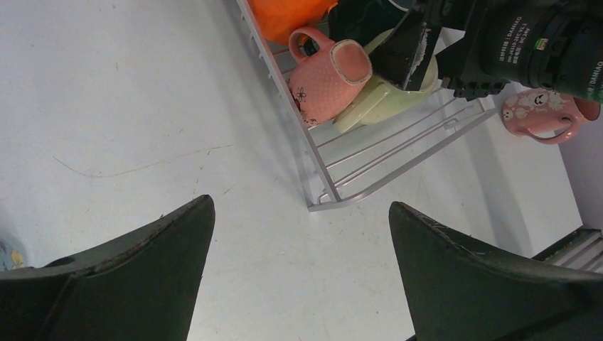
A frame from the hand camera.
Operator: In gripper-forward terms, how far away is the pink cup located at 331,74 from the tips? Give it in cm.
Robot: 16.3 centimetres.
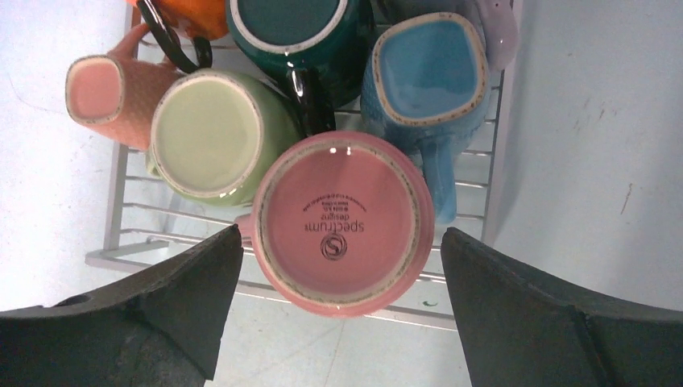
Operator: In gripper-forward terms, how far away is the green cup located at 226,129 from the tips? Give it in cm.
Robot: 7.1 centimetres.
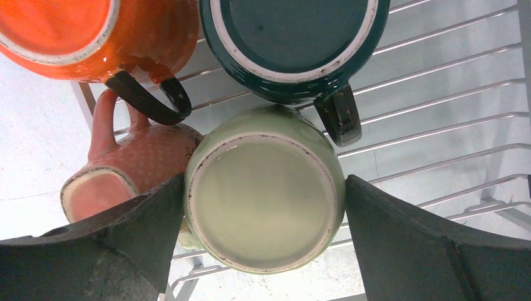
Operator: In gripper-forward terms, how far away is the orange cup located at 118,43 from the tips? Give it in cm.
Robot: 3.7 centimetres.
